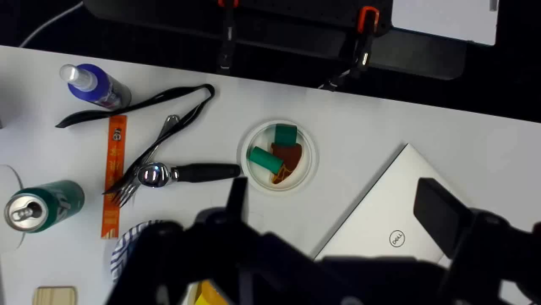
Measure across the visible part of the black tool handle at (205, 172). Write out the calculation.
Physical size: about 12.5 cm
Edges: (171, 174), (240, 170)
Size in the image = sqrt((240 - 171)^2 + (174 - 170)^2) = 69 px
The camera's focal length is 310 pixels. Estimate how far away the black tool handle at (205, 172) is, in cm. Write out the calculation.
Depth = focal length * physical size / size in the image = 310 * 12.5 / 69 = 56.2 cm
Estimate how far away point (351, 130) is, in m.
0.653
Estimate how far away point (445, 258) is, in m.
0.687
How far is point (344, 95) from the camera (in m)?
0.648
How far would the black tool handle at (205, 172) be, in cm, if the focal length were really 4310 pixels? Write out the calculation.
Depth = focal length * physical size / size in the image = 4310 * 12.5 / 69 = 780.8 cm
